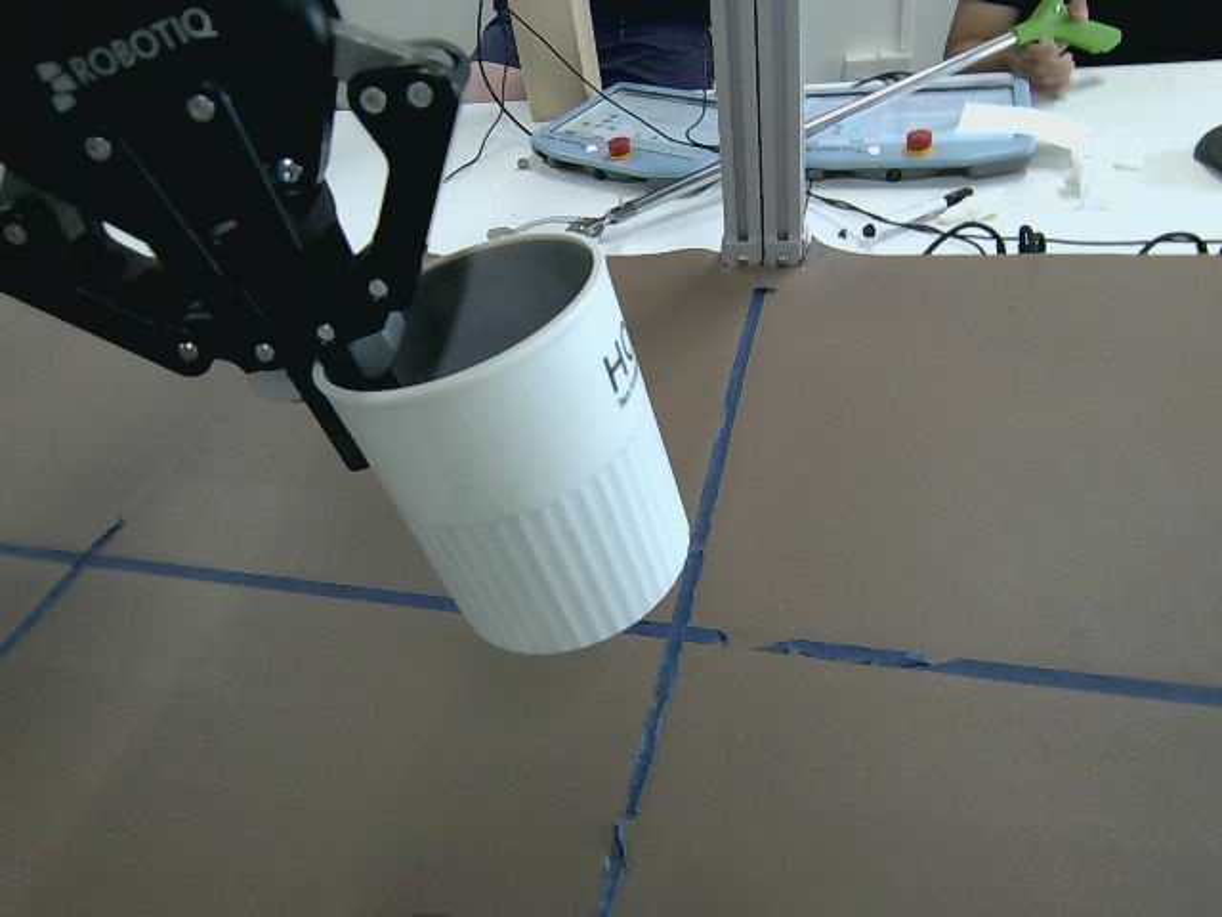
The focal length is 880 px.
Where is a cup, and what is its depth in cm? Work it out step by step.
Location: (510, 440)
Edges: (407, 523), (640, 374)
Span in the image = √((640 - 407)² + (523 - 374)²) = 277 px
True span ≈ 8.6 cm
Distance from the camera = focal length × true span / span in the image = 880 × 8.6 / 277 = 27.3 cm
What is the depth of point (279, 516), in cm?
58.4
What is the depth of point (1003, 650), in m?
0.433
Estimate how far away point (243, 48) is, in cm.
20.1
